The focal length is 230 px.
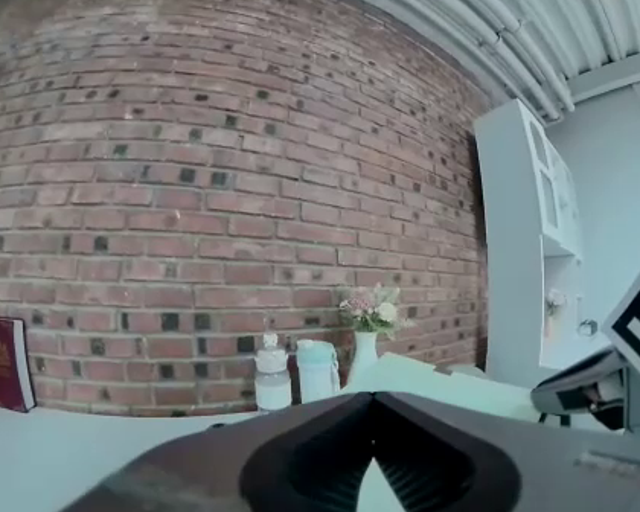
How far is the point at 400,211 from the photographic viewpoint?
2.468ft

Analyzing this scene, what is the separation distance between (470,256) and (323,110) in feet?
2.71

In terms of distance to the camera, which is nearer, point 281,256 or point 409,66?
point 281,256

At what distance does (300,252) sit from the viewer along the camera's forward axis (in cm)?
62.2

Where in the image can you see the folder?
(436,381)

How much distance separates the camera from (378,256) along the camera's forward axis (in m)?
0.70

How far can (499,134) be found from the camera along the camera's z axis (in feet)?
2.55

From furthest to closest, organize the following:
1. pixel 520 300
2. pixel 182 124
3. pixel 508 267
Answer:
1. pixel 508 267
2. pixel 520 300
3. pixel 182 124

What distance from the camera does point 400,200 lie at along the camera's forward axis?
0.76 meters

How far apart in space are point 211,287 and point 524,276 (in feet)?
3.40

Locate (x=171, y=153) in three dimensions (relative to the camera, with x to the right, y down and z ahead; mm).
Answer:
(-382, -260, 534)

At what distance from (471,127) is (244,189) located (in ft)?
3.97

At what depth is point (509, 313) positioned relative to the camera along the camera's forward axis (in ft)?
2.28

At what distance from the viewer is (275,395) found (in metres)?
0.45

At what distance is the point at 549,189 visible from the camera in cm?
69.4

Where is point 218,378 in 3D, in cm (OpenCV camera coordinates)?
(-25.8, 29.2, 51.1)

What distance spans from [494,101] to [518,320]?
5.106 feet

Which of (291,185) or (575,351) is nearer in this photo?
(291,185)
